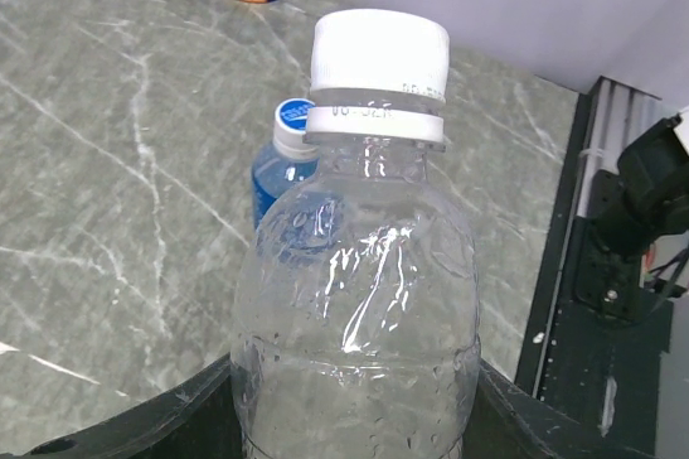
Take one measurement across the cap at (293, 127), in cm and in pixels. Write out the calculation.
True span ≈ 3.5 cm
Opposite edges: (291, 99), (296, 159)
Span in pixels = √((296 − 291)² + (159 − 99)²) = 60 px
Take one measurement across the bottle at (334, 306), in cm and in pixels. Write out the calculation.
True span ≈ 5.8 cm
Opposite edges: (234, 306), (476, 306)
Span in pixels = 476 − 234 = 242 px
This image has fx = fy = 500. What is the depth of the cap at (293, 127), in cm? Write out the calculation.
Depth = focal length × true span ÷ span in pixels = 500 × 3.5 ÷ 60 = 29.2 cm
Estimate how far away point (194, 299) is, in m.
0.446
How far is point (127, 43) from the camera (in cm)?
57.6
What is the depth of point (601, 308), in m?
0.511
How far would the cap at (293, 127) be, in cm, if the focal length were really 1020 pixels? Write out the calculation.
Depth = focal length × true span ÷ span in pixels = 1020 × 3.5 ÷ 60 = 59.5 cm
